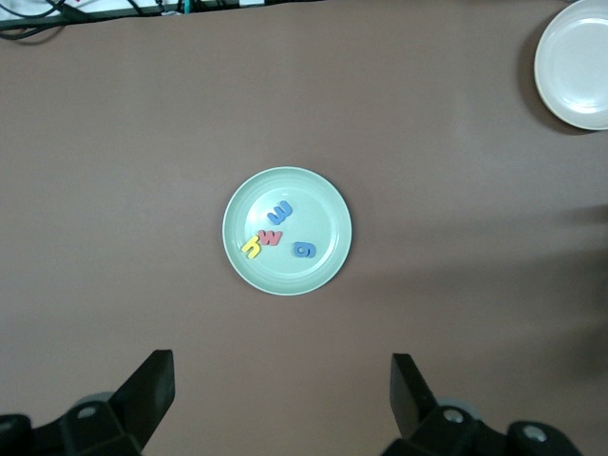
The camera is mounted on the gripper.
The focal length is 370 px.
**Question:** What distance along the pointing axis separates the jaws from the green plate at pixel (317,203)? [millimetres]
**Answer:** Depth-wise, along the approach, the green plate at pixel (317,203) lies in front of the fingers by 428 mm.

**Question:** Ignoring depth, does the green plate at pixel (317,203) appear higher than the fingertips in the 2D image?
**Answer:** Yes.

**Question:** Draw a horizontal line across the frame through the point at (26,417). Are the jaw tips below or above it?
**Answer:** In the frame, the jaw tips are above the point at (26,417).

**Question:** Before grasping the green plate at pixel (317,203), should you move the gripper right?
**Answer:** Yes

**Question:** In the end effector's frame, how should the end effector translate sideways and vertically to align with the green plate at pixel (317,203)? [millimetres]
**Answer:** The sideways and vertical offset from the gripper's axis to the green plate at pixel (317,203) is 27 mm to the right and 70 mm up.

